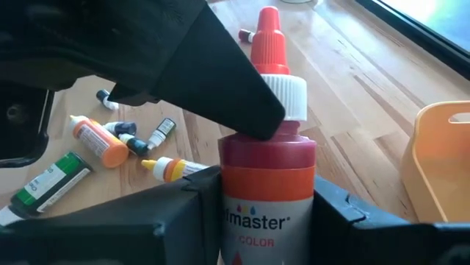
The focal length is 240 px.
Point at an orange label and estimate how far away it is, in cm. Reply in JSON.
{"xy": [252, 184], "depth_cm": 6.9}
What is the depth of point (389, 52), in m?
0.396
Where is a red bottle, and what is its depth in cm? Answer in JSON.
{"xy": [268, 168], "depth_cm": 6.8}
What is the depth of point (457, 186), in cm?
25.4
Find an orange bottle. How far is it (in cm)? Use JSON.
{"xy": [100, 140], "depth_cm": 29.3}
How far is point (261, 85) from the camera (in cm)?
7.0
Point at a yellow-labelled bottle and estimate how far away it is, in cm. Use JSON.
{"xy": [169, 168], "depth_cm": 26.5}
